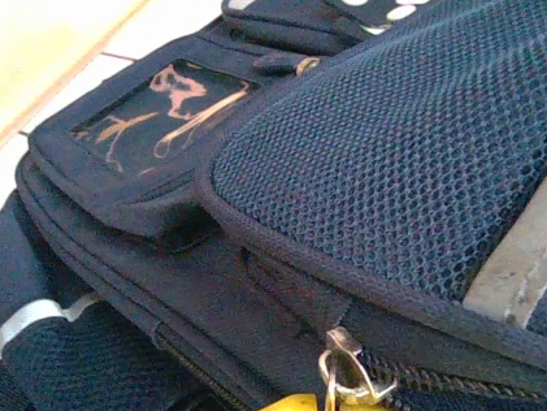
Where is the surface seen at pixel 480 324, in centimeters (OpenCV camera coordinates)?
(3.1, 1.8, 7.4)

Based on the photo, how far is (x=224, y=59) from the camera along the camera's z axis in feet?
0.93

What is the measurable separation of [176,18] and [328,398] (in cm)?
44.4

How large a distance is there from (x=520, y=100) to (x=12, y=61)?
454 mm

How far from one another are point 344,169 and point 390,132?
12 millimetres

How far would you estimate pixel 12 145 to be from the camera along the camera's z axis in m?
0.41

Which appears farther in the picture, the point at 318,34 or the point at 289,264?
the point at 318,34

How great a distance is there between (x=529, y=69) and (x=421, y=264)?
0.04 meters

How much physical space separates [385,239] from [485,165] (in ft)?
0.07

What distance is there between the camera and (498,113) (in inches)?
3.63

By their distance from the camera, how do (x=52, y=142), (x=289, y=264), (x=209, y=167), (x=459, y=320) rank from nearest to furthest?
(x=459, y=320), (x=289, y=264), (x=209, y=167), (x=52, y=142)

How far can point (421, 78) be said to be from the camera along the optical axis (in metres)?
0.11

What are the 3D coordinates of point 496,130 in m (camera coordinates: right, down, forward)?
(0.040, -0.013, 0.090)

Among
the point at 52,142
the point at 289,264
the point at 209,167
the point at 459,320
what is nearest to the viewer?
the point at 459,320

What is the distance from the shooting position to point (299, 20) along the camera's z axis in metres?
0.28

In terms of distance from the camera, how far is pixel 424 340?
0.267ft

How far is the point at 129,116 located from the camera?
27.4cm

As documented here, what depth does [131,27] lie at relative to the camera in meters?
0.48

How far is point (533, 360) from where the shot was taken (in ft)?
0.23

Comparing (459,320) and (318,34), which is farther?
(318,34)

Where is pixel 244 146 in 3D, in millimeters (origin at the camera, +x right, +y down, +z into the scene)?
(-7, -14, 124)

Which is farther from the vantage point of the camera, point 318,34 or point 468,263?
point 318,34
